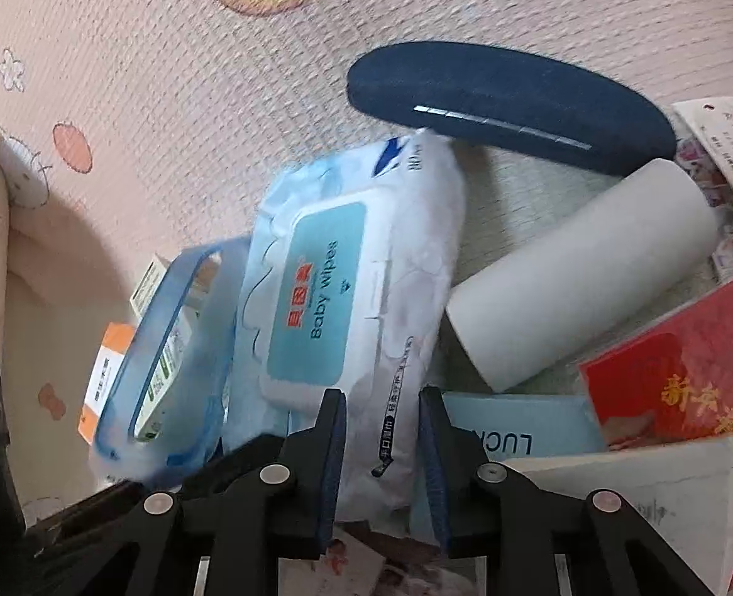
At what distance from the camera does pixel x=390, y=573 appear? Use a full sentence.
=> In camera coordinates, pixel x=390, y=573 has a depth of 13cm.
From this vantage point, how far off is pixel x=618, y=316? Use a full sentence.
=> The camera is separated from pixel x=618, y=316 by 11cm.
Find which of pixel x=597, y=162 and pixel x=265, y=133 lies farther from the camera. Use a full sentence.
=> Of pixel x=597, y=162 and pixel x=265, y=133, the one with the larger depth is pixel x=265, y=133.
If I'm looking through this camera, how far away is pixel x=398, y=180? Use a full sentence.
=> The depth of pixel x=398, y=180 is 15cm.
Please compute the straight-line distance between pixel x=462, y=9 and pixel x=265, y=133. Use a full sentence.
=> Pixel x=462, y=9 and pixel x=265, y=133 sit about 13cm from each other.
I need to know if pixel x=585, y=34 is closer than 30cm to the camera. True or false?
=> True.
